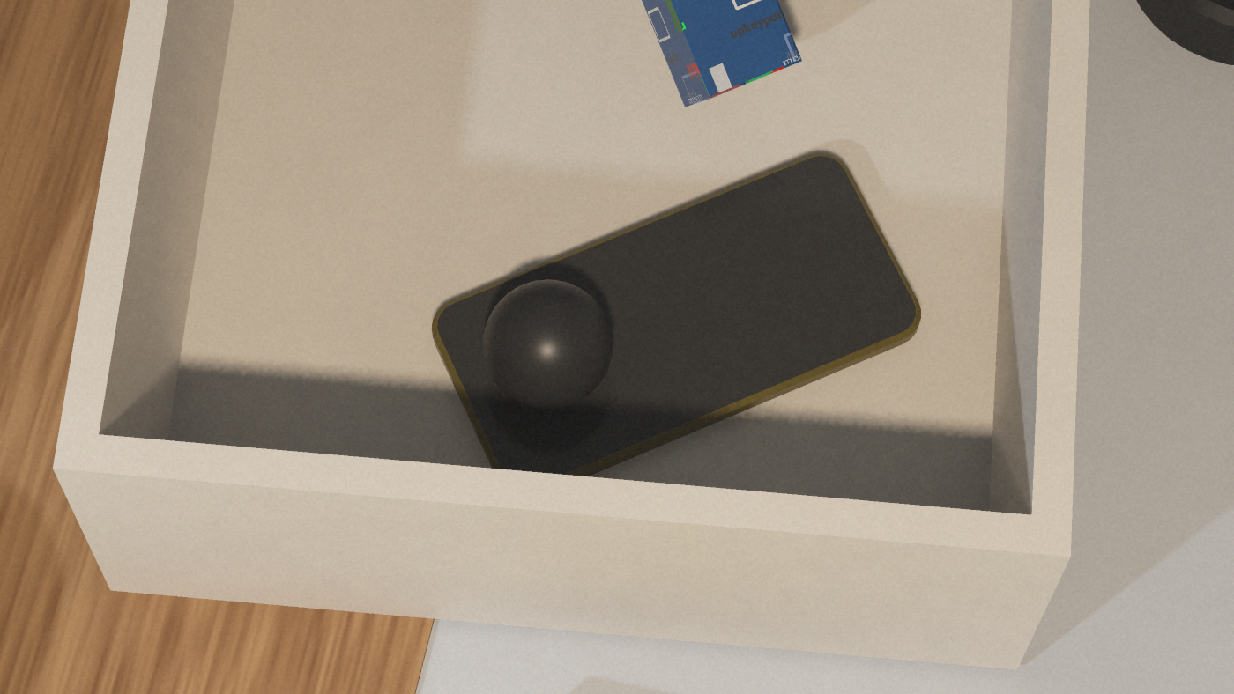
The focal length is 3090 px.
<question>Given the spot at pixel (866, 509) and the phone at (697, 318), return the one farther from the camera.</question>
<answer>The phone at (697, 318).</answer>
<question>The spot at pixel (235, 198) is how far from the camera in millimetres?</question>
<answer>About 1070 mm.</answer>
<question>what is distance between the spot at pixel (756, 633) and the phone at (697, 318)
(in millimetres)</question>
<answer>About 114 mm.</answer>
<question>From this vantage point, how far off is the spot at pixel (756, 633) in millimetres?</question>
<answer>About 1001 mm.</answer>
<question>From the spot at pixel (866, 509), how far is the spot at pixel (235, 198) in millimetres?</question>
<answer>About 281 mm.</answer>
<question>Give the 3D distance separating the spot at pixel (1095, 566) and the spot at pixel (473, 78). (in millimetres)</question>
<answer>About 275 mm.</answer>
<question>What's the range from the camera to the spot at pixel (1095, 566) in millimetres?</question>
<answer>About 1030 mm.</answer>
